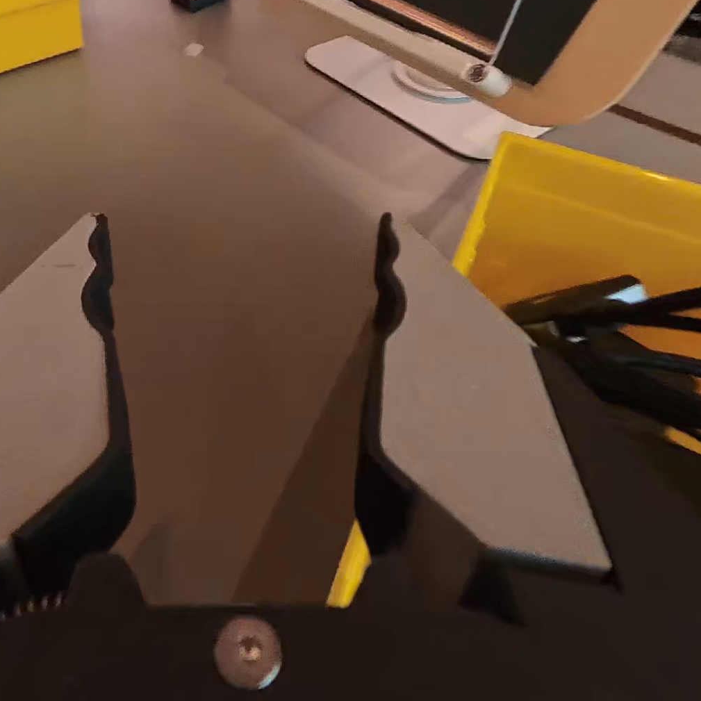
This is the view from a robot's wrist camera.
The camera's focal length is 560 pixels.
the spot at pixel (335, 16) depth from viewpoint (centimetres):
39.4
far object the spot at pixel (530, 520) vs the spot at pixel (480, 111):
spot at pixel (480, 111)
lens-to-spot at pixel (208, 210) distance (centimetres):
37.1
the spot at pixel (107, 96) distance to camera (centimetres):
42.9
